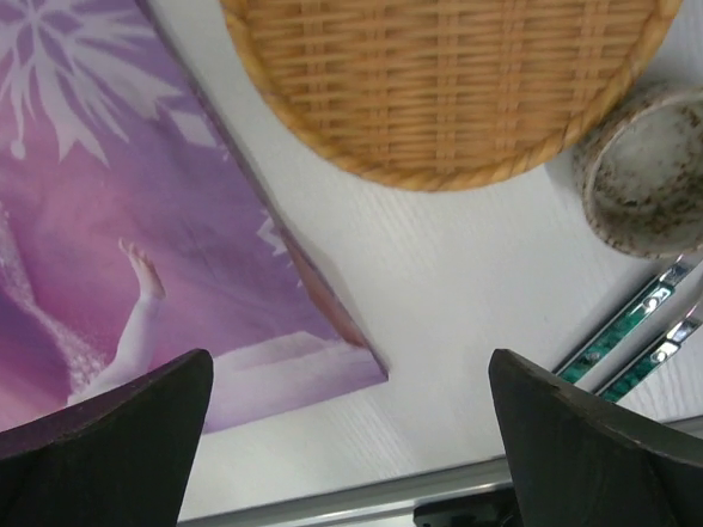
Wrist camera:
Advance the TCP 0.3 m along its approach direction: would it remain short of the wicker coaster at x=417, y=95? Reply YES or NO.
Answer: NO
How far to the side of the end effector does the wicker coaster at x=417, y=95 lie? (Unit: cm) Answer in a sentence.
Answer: The sideways correction needed to align the end effector with the wicker coaster at x=417, y=95 is 2.9 cm right.
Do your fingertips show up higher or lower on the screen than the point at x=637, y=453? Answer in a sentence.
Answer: The fingertips are higher in the 2D image.
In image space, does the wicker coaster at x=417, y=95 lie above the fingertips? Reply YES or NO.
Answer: YES.
